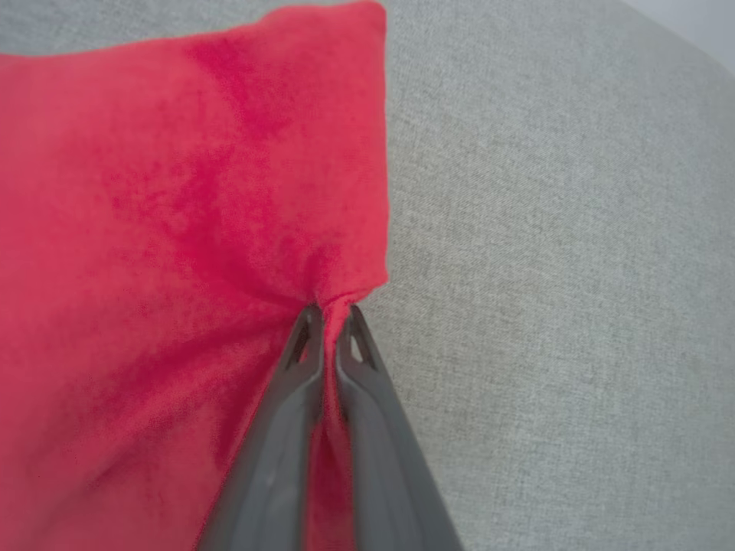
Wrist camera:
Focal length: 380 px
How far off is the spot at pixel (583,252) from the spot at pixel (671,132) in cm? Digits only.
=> 12.4
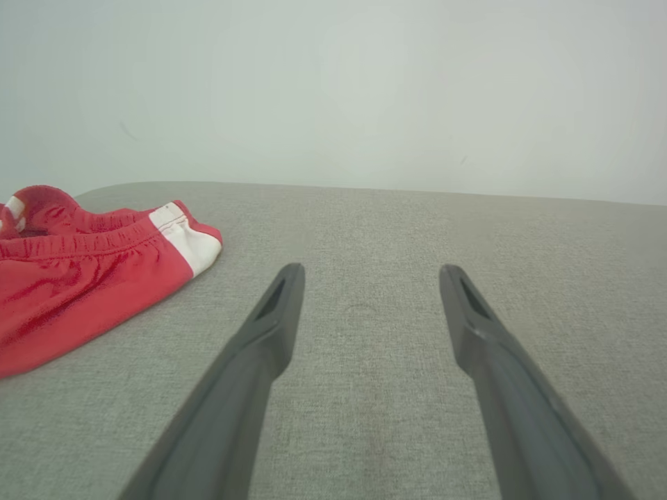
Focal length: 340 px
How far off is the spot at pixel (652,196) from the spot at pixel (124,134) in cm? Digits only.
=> 99.8
